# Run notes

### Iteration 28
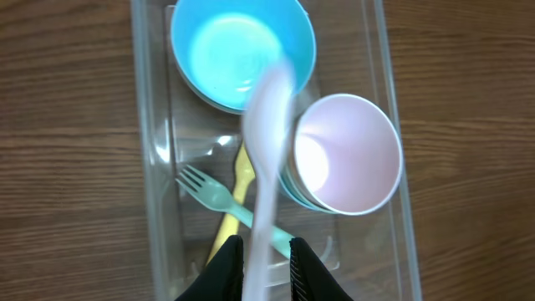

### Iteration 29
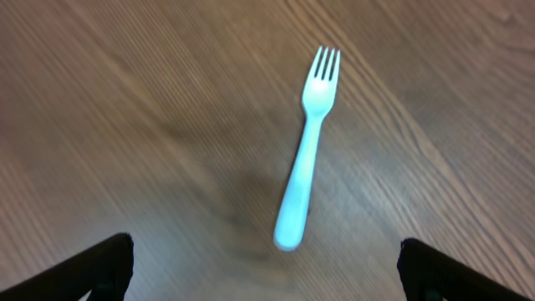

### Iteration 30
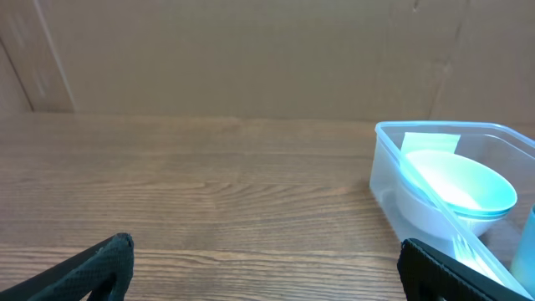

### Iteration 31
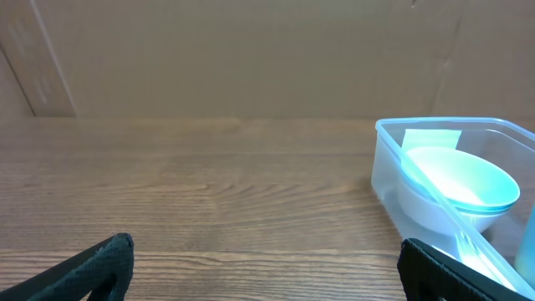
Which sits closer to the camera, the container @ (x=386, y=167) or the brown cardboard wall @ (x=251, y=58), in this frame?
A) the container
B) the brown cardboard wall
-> A
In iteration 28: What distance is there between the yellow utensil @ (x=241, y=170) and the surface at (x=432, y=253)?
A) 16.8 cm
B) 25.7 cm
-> B
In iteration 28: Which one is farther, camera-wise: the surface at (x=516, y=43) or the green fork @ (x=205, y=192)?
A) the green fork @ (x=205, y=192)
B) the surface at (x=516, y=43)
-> B
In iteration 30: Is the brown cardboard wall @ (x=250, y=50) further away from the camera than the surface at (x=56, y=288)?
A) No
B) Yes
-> B
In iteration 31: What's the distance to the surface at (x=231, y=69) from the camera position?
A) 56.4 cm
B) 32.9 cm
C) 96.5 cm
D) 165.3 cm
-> A
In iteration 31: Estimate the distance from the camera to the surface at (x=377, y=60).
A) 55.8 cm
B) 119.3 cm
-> A
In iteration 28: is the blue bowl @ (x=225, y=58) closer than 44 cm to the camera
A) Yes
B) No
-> A
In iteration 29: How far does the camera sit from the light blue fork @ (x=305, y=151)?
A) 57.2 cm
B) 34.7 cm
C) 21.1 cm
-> C
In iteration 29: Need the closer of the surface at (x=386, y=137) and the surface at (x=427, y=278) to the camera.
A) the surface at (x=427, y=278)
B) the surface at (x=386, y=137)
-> A
